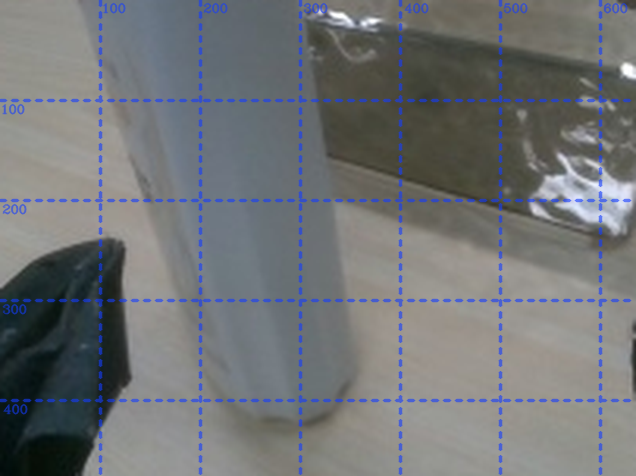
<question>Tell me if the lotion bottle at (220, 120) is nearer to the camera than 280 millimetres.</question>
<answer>yes</answer>
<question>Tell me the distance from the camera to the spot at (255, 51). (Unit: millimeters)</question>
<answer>152 millimetres</answer>
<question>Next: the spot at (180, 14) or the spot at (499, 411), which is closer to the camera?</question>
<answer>the spot at (180, 14)</answer>
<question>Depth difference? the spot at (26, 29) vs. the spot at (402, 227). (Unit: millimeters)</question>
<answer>215 millimetres</answer>
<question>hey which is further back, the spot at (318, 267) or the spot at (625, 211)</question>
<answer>the spot at (625, 211)</answer>
